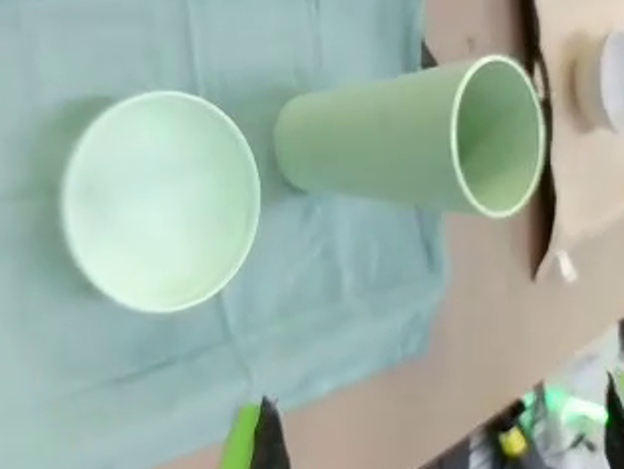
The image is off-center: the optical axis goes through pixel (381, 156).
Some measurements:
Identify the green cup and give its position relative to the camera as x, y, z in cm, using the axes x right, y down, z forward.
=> (3.2, -1.0, 36.2)
